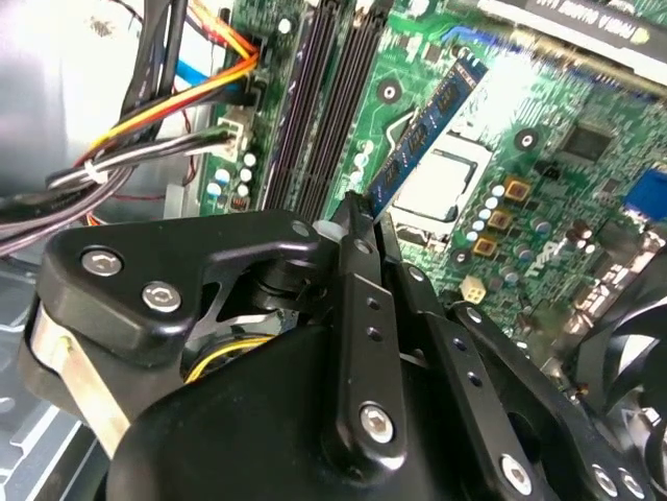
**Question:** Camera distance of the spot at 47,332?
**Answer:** 7.4 centimetres

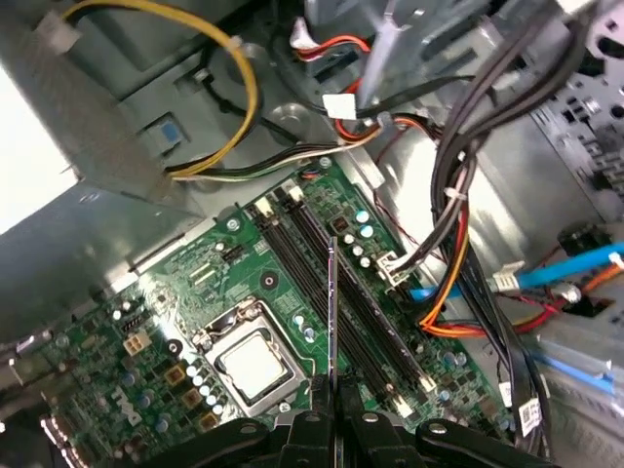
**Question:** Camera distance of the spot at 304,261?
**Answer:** 24.6 centimetres

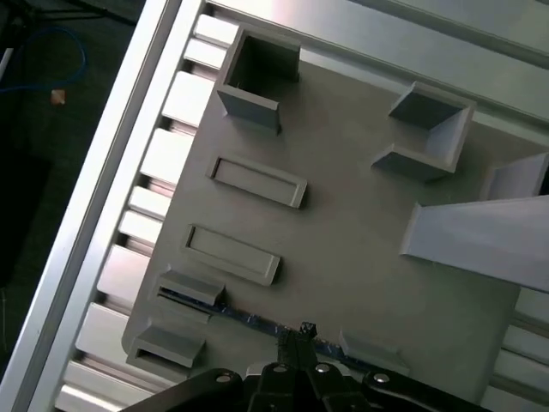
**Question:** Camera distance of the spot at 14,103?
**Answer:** 109.1 centimetres

